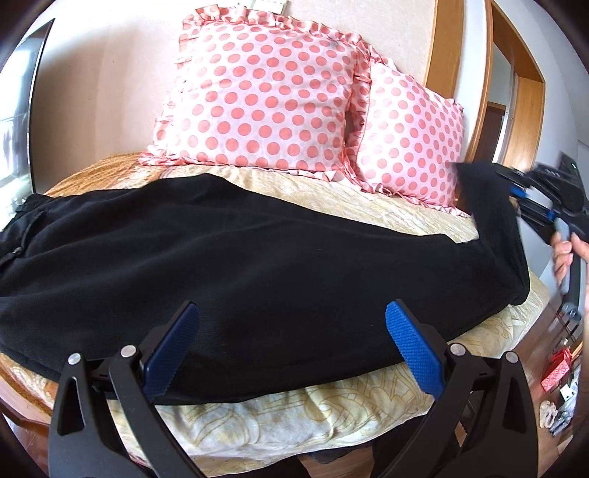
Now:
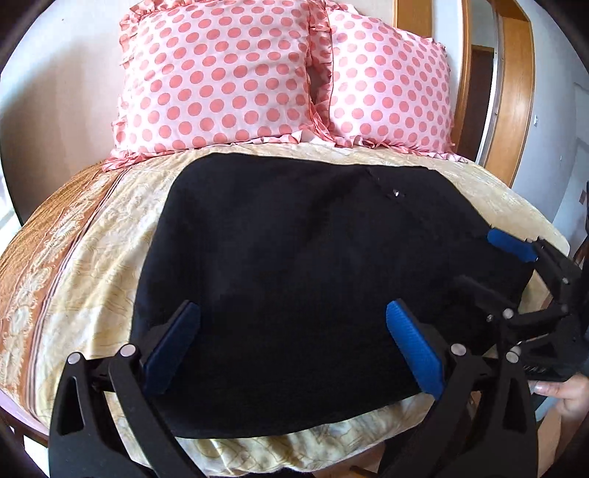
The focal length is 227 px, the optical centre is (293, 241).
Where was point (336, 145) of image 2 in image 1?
[362, 190]
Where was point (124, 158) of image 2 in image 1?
[162, 157]
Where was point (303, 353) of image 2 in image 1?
[378, 338]
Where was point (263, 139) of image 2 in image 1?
[299, 171]
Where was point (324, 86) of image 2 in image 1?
[356, 132]
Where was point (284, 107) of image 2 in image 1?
[322, 146]
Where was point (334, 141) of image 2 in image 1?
[361, 185]
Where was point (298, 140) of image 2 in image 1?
[330, 179]
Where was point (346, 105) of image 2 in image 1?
[373, 154]
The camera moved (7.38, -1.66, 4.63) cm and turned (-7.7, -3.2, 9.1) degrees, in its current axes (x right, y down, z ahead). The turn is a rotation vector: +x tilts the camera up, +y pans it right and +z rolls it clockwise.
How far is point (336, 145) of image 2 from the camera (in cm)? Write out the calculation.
In image 1: (362, 190)
Lens distortion: too large to triangulate
Depth by eye ~ 43.7 cm
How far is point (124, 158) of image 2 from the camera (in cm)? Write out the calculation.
In image 1: (162, 157)
Lens distortion: too large to triangulate
Depth by eye ~ 39.3 cm
